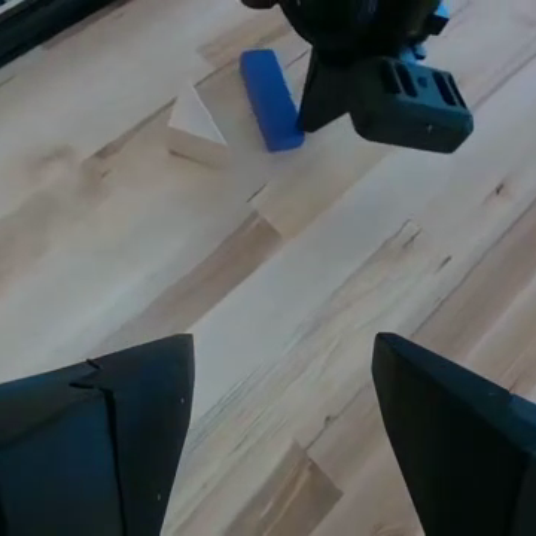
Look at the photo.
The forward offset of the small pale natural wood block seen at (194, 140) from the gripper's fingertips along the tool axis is 22.6 centimeters.
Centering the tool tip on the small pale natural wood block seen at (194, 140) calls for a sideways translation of 4.0 centimeters left.
